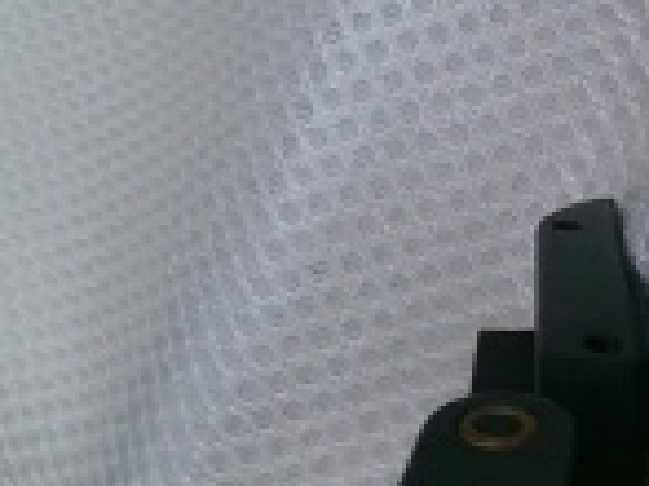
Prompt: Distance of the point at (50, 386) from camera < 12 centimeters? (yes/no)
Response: No.

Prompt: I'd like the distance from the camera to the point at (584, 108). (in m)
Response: 0.121 meters.

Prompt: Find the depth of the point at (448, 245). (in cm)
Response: 13.2 centimeters.

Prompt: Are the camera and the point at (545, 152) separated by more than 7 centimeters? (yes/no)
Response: Yes.

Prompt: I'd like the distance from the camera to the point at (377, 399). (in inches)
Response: 5.5 inches.

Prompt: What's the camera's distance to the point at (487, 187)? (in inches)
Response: 5.1 inches.

